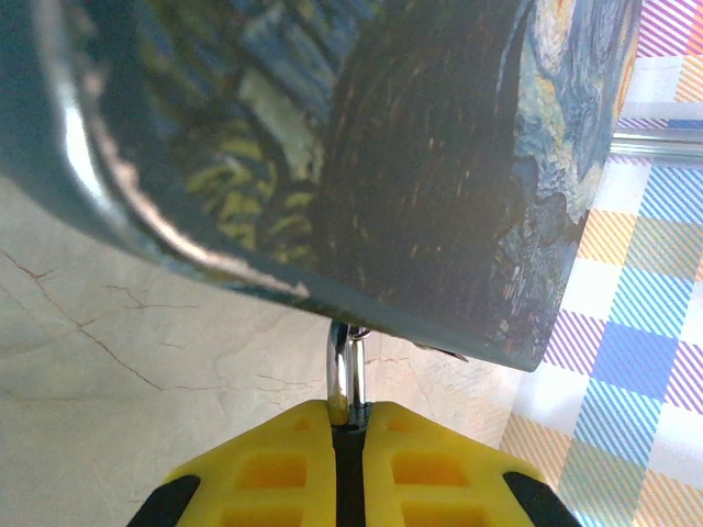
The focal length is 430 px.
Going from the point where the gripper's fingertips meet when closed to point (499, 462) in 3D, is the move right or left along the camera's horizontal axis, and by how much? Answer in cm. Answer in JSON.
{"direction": "right", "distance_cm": 2.3}

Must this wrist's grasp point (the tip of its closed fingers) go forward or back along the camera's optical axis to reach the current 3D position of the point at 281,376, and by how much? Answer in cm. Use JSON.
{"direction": "forward", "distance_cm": 6.3}

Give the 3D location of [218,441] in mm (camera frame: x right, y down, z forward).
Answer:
(-41, 57, 137)

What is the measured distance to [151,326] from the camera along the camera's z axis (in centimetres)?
10.8

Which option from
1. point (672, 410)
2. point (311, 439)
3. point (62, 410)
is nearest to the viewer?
point (311, 439)

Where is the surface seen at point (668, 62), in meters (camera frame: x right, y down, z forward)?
(0.415, -0.261, 0.549)

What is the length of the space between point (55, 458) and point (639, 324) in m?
0.707

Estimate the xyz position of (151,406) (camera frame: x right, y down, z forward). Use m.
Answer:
(-0.052, 0.038, 0.114)

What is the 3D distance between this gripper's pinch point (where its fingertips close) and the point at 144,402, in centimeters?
5.7

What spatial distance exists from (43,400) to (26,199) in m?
0.043

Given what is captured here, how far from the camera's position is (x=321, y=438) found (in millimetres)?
73

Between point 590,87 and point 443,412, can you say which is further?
point 443,412

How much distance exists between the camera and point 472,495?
0.058 metres

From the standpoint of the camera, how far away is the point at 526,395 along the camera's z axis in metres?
0.640

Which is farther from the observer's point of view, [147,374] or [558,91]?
[147,374]

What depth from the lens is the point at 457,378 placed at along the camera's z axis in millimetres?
337

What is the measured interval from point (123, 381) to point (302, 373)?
0.073m

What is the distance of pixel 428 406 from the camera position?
29.7 centimetres

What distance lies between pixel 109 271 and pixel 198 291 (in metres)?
0.026

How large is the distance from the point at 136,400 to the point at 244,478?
0.192 ft

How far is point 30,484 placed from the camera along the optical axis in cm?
9.3

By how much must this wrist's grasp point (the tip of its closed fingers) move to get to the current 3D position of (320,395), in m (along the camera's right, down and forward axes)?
(-0.011, 0.020, 0.088)

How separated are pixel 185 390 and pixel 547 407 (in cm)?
62.9

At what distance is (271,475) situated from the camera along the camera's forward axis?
70 mm

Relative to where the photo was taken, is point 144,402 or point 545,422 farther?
point 545,422

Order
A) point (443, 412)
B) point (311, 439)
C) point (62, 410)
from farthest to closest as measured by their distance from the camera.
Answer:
1. point (443, 412)
2. point (62, 410)
3. point (311, 439)

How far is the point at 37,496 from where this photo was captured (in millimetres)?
95
